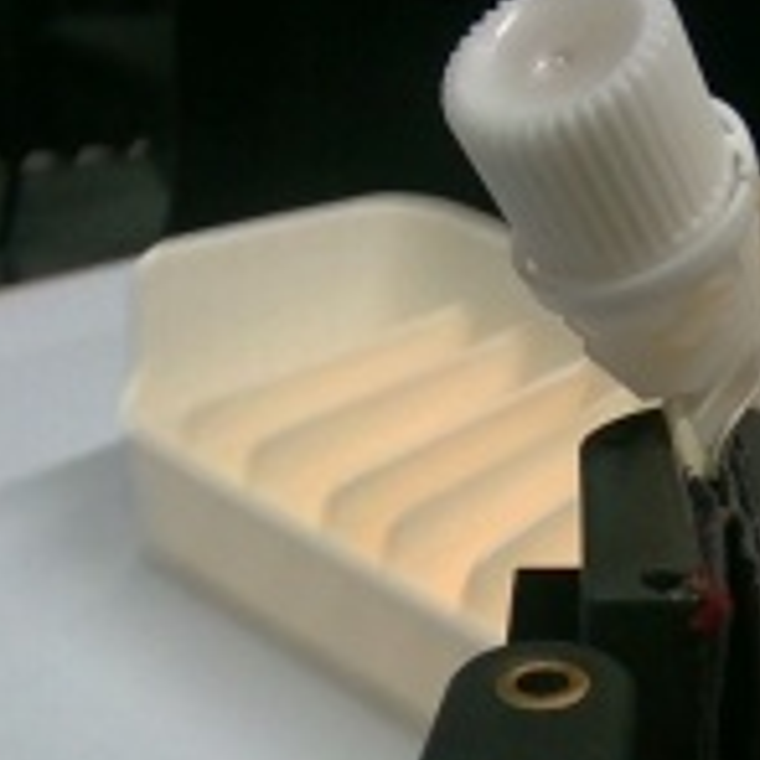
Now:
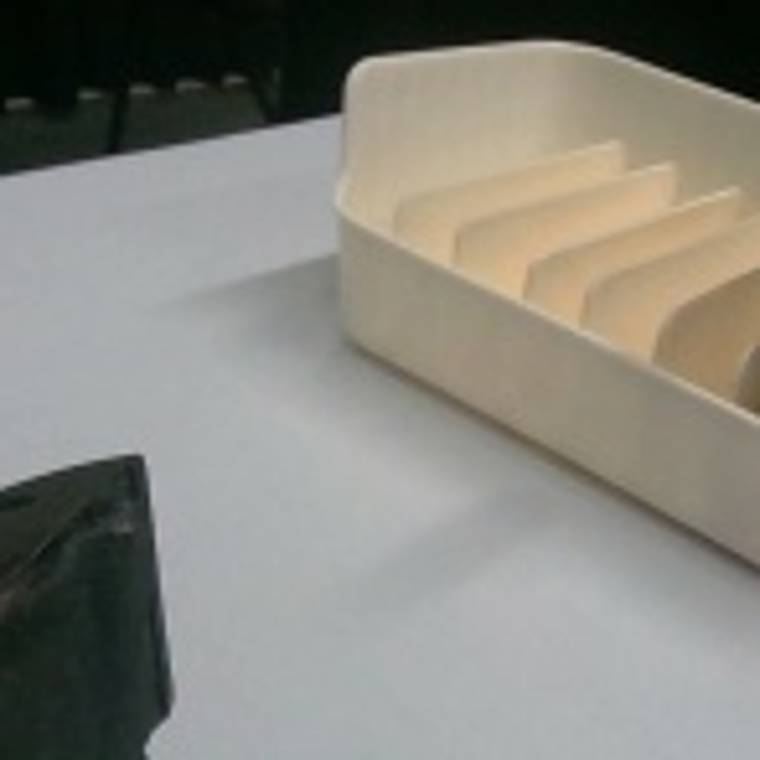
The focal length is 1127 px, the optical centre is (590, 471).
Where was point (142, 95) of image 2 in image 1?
[37, 169]
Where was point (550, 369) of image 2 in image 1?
[354, 607]
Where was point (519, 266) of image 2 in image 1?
[320, 487]
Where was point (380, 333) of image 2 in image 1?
[179, 548]
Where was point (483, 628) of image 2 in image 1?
out of view
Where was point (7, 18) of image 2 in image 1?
out of view
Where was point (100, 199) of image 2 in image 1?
out of view
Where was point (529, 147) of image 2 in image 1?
[362, 316]
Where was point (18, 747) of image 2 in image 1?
on the gripper
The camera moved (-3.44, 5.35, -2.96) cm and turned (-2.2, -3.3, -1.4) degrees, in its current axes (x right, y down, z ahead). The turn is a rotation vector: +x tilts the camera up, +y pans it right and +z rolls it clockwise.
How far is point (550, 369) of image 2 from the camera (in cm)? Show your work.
In image 1: (354, 607)
Lens distortion: small
Without the rotation = (354, 607) rotated by (2.2, 3.3, 1.4) degrees = (419, 557)
Disparity in y = 557 - 369 = 188 px
Pixels from centre = 557 - 471 = 86 px
Depth = (focal length * move down - pixels from centre * move ahead) / disparity = (1127 * 5.35 - 86 * (-2.96)) / 188 = (6029.45 - (-254.56)) / 188 = 6284.01 / 188 = 33.4 cm
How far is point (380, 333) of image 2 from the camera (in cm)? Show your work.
In image 1: (179, 548)
Lens distortion: small
Without the rotation = (179, 548) rotated by (2.2, 3.3, 1.4) degrees = (251, 494)
Disparity in y = 494 - 333 = 161 px
Pixels from centre = 494 - 471 = 23 px
Depth = (focal length * move down - pixels from centre * move ahead) / disparity = (1127 * 5.35 - 23 * (-2.96)) / 161 = (6029.45 - (-68.08)) / 161 = 6097.53 / 161 = 37.9 cm
